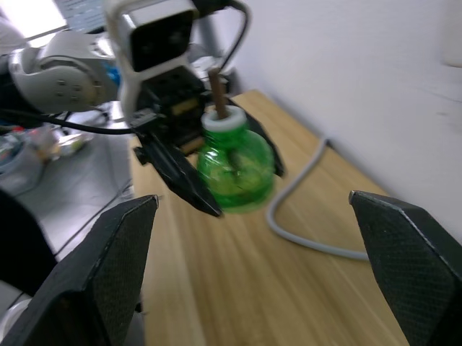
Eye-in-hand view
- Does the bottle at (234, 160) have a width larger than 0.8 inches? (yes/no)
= yes
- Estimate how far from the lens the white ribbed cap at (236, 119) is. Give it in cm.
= 14.9
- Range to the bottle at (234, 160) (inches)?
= 6.2
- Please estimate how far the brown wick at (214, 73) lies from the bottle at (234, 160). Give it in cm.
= 4.7
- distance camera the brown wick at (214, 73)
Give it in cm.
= 14.0
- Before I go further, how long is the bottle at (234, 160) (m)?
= 0.063
